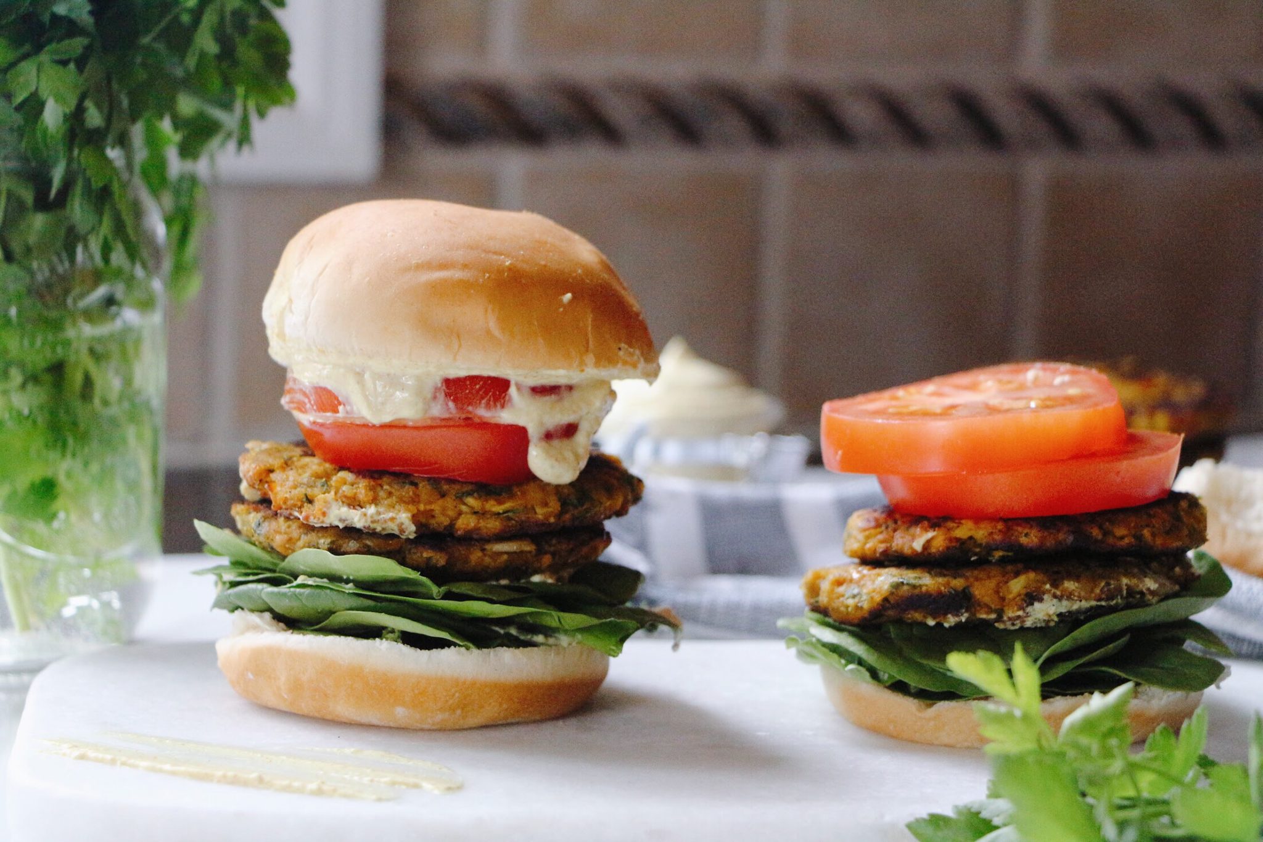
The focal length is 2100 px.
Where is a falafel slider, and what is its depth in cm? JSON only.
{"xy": [436, 472], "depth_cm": 52.2}
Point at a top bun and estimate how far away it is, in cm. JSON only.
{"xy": [452, 298], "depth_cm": 50.5}
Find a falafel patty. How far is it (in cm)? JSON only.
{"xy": [430, 495], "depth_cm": 51.2}
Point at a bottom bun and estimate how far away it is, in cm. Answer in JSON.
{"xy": [404, 680], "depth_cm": 51.0}
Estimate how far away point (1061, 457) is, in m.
0.511
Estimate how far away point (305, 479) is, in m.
0.519
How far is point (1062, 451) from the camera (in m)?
0.511
